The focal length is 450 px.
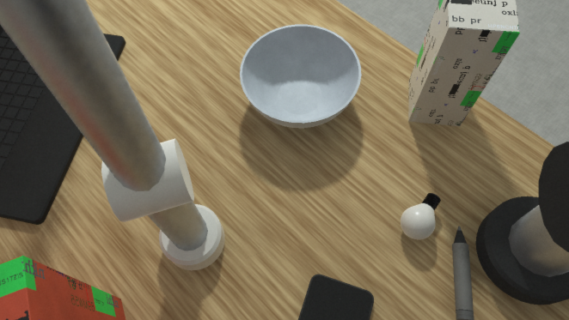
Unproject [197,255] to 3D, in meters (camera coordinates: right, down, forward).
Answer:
(-0.097, 0.106, 0.501)

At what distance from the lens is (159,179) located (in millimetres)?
348

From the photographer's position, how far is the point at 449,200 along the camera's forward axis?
1.830 feet

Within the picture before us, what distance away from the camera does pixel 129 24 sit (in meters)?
0.696

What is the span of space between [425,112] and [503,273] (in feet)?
0.694

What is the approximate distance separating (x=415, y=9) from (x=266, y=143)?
128.3cm

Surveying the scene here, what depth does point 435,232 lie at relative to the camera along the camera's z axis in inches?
21.31

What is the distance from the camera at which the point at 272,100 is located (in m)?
0.621

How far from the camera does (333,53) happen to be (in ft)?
2.021

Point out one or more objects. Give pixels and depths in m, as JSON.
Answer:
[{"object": "bulb", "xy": [420, 218], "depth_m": 0.509}, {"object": "marker", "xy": [462, 279], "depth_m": 0.500}, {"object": "box", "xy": [461, 50], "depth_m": 0.469}, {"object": "bowl", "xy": [300, 75], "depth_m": 0.639}]

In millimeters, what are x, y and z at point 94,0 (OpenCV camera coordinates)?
(-311, -261, 721)

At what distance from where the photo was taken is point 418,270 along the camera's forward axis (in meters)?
0.522

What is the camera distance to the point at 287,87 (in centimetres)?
63.2

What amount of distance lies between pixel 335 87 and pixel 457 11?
203 mm
